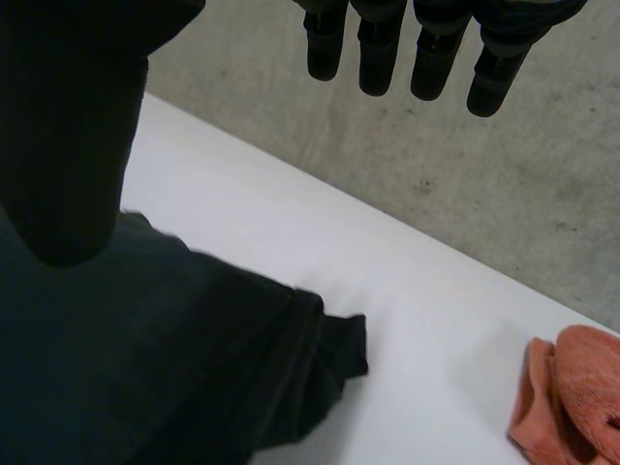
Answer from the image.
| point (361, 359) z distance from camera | 29.8 centimeters |
